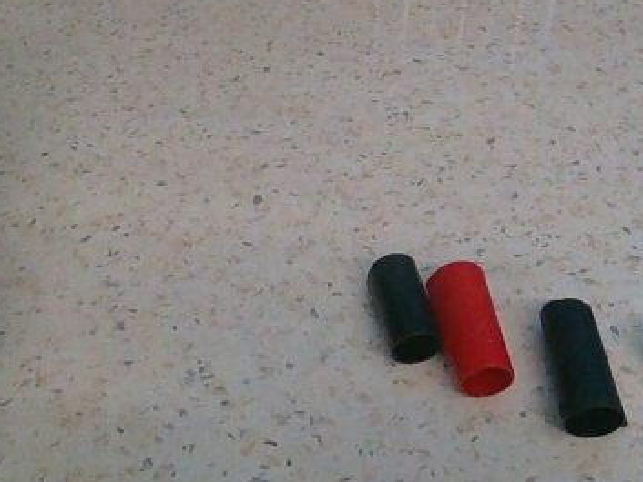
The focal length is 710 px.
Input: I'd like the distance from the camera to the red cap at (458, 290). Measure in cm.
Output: around 20.5 centimetres
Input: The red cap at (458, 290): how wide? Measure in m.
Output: around 0.016 metres
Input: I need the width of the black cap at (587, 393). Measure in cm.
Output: around 1.4 centimetres
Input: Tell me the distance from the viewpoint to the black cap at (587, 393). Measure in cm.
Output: around 18.1 centimetres
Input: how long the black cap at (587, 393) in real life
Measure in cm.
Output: around 3.9 centimetres
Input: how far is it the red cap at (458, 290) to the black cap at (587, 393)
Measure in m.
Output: around 0.045 metres
